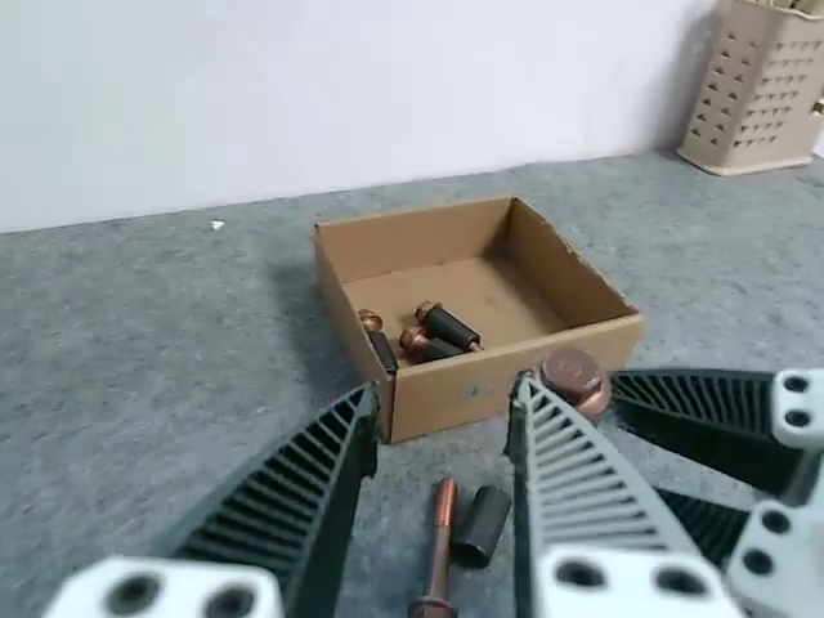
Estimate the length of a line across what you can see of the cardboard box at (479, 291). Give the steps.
True size ~ 16.3 cm
Edges: (342, 342), (579, 255)
Size in pixels = sqrt((579 - 342)**2 + (342 - 255)**2) = 252 px
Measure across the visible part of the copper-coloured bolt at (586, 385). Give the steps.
True size ~ 1.9 cm
Edges: (548, 355), (609, 403)
Size in pixels = sqrt((609 - 548)**2 + (403 - 355)**2) = 78 px
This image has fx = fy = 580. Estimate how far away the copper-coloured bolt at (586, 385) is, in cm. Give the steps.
Distance = focal length * true size / size in pixels = 580 * 1.9 / 78 = 14.1 cm
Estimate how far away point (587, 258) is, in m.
0.476
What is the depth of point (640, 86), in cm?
58.8
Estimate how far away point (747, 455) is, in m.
0.149
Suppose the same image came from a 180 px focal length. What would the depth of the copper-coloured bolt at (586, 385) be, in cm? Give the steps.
Distance = focal length * true size / size in pixels = 180 * 1.9 / 78 = 4.4 cm
